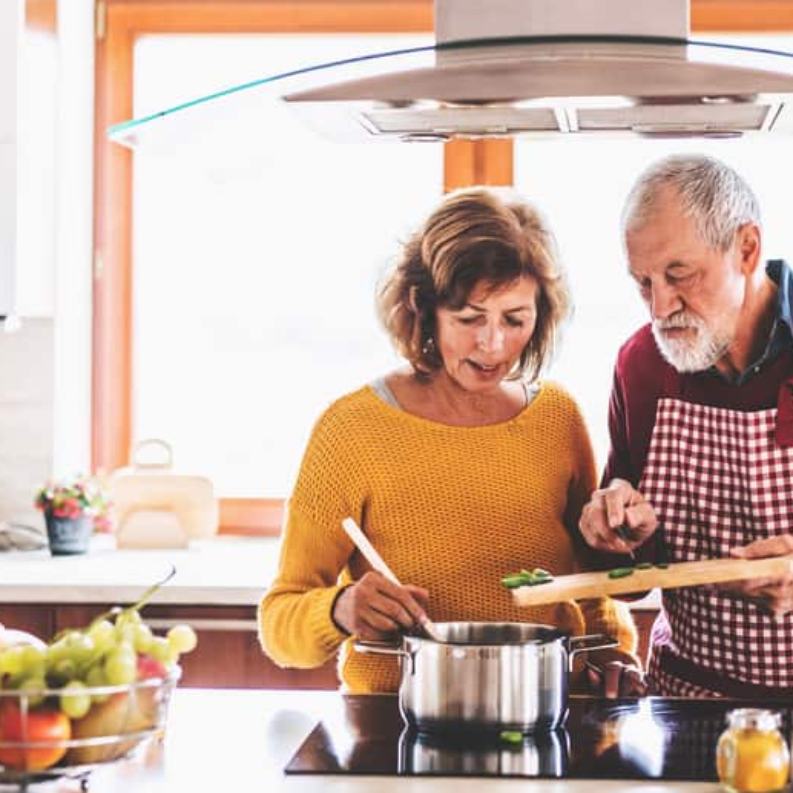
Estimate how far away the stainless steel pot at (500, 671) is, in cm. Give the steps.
Edge pixels: (352, 647), (616, 647)
Actual size ≈ 32.7 cm
Size in the image = 616 - 352 = 264 px
Focal length ≈ 1650 px
Distance = focal length × actual size / size in the image = 1650 × 32.7 / 264 = 204.4 cm
